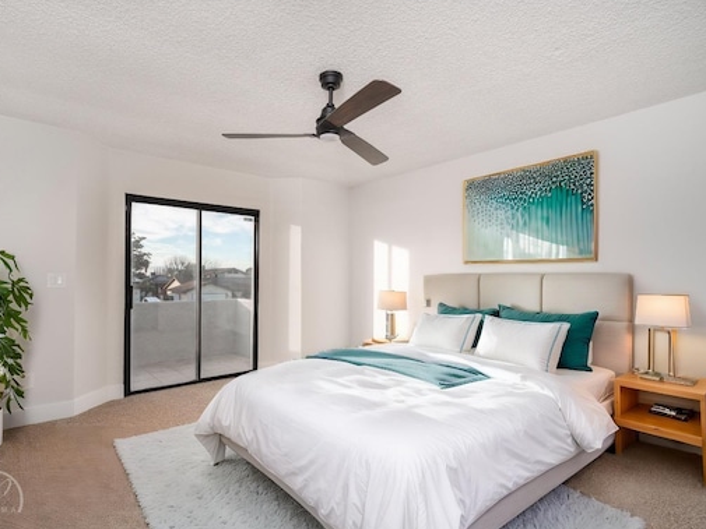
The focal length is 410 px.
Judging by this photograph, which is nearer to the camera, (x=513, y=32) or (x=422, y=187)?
(x=513, y=32)

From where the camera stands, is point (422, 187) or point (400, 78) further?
point (422, 187)

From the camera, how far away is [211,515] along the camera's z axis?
206 centimetres

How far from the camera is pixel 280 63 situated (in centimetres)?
246

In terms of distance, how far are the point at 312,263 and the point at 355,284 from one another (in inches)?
27.7

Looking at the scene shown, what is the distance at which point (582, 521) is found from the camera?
6.96 ft

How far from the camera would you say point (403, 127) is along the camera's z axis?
3510mm

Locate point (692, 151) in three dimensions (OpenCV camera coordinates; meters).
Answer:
(2.37, -0.79, 3.05)

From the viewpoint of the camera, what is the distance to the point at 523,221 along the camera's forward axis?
12.7ft

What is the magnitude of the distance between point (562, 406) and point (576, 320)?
42.1 inches

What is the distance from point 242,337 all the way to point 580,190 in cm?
393

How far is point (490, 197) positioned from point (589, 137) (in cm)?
92

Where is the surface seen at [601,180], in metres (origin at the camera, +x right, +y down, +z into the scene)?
(1.98, -0.67, 3.43)

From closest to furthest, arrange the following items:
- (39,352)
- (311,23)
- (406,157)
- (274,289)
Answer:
(311,23) < (39,352) < (406,157) < (274,289)

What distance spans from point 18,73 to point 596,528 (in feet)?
13.9

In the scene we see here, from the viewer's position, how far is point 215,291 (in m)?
4.76

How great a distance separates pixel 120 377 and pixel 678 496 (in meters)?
4.52

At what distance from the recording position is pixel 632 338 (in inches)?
127

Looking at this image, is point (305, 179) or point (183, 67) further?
point (305, 179)

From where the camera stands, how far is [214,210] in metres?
4.70

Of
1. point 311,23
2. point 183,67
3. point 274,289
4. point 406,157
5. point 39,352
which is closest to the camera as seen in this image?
point 311,23

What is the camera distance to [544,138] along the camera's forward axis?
3.78 metres

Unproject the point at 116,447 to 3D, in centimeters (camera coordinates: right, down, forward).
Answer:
(-173, 134, 280)
